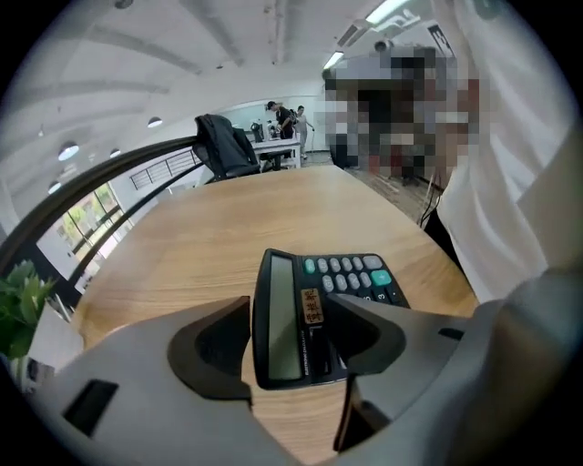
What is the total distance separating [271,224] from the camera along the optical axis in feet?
0.825

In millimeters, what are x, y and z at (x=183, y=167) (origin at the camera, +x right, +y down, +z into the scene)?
(-4529, -2715, 4679)

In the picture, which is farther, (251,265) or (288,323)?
(251,265)

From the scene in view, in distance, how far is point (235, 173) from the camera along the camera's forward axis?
0.757 meters

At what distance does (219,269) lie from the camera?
0.179m

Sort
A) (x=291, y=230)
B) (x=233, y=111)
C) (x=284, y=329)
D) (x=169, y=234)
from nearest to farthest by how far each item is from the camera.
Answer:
(x=284, y=329), (x=291, y=230), (x=169, y=234), (x=233, y=111)

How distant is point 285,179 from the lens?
434mm

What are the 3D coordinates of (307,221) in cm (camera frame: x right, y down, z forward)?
(3.1, -1.7, 24.6)

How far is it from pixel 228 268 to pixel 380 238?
0.233m

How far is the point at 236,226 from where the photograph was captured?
258 mm

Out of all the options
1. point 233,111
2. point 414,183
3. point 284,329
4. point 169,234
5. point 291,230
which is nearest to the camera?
point 284,329

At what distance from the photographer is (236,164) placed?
1030mm

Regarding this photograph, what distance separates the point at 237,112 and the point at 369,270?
697.8 cm

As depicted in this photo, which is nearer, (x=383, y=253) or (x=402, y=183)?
(x=383, y=253)

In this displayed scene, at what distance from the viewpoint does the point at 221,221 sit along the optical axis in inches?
10.90

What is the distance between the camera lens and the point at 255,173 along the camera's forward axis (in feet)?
2.462

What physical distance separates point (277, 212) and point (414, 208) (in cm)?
220.2

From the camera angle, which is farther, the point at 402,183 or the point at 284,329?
the point at 402,183

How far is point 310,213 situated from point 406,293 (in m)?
0.203

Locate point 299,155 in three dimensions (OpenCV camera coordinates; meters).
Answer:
(0.112, -0.957, 1.610)

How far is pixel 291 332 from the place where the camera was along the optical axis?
82 mm

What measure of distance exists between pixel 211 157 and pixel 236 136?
35.0 centimetres

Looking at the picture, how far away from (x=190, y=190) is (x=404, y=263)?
71.7 cm
